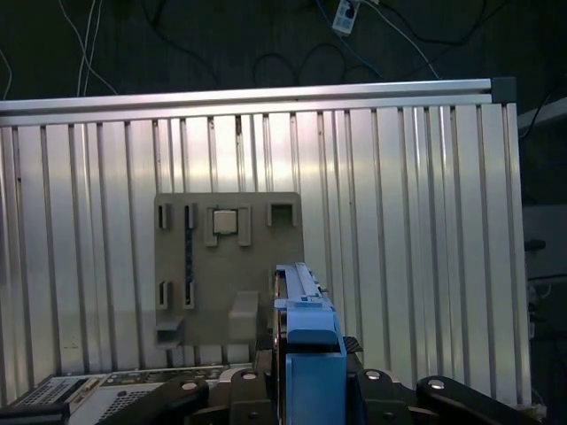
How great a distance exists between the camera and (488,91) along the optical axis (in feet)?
1.72

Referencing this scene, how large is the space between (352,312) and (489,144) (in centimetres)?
32.5

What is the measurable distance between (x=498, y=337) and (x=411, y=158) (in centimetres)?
30.1

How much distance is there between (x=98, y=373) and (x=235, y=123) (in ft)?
1.34

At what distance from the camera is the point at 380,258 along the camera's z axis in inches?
20.46

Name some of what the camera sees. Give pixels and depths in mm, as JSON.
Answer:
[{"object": "slatted table", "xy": [399, 222], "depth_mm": 518}]

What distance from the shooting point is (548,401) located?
54.81 inches

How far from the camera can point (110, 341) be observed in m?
0.50

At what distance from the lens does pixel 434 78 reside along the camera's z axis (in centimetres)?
137.6

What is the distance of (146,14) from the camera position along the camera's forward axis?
4.407 feet

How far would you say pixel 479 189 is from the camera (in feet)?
1.71

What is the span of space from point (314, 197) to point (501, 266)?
30.1cm

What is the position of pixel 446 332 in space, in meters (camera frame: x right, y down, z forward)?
(0.246, 0.171, 0.520)

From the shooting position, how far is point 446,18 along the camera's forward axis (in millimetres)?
1381

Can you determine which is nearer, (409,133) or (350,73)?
(409,133)

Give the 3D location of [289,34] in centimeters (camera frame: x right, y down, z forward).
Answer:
(2.8, -71.3, 135.4)
